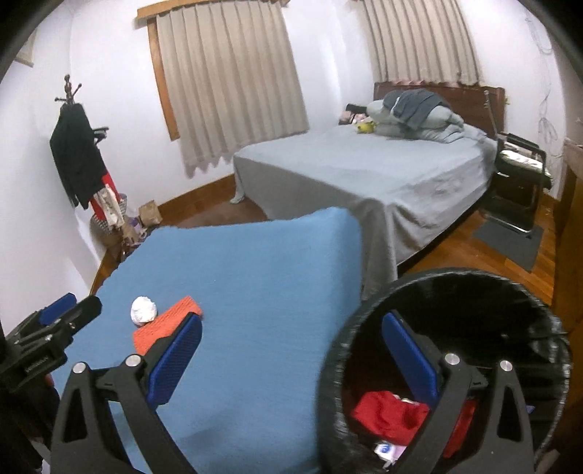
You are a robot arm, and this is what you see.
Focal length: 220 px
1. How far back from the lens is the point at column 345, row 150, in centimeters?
123 cm
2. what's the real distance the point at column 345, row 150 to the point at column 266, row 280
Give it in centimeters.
114 cm
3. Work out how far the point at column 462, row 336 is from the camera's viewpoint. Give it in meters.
0.27 m
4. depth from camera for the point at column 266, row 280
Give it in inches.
14 in
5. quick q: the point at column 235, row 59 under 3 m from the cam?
yes
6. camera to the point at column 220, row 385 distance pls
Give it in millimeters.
222 mm
